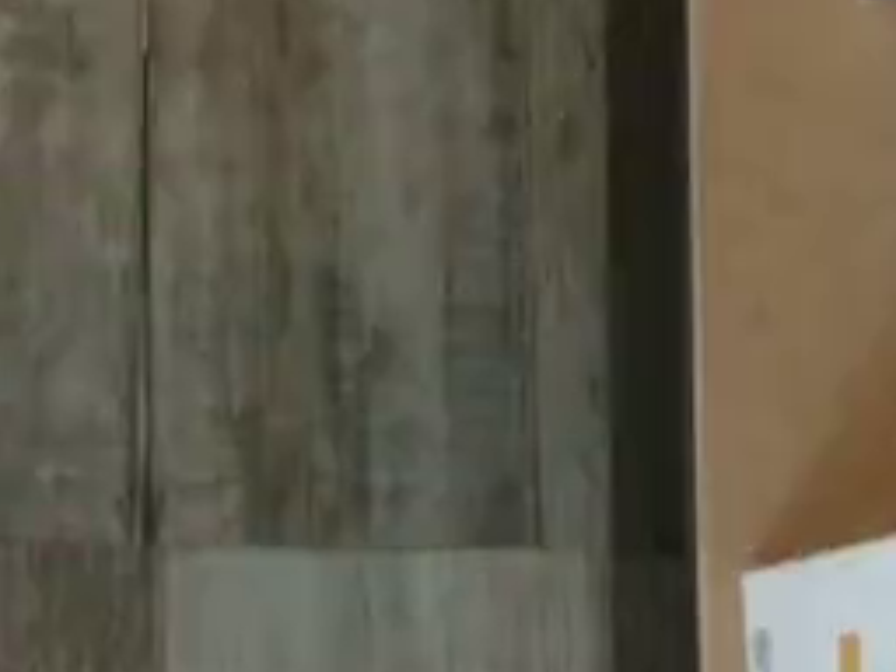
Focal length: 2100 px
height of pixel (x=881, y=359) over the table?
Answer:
0.0 in.
